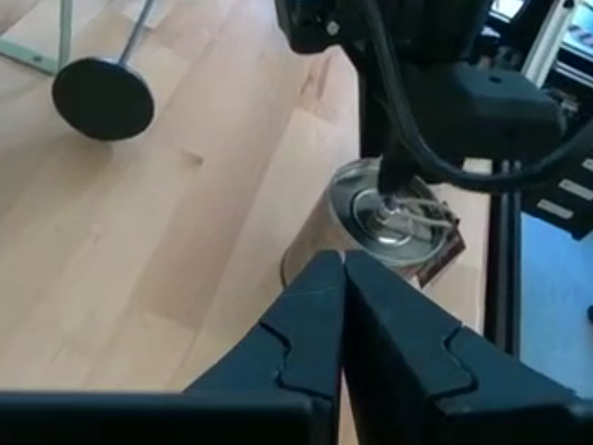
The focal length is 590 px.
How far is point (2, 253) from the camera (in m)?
0.357
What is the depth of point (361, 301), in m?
0.084
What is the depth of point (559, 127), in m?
0.256
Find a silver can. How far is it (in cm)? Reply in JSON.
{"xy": [399, 229], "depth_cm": 35.1}
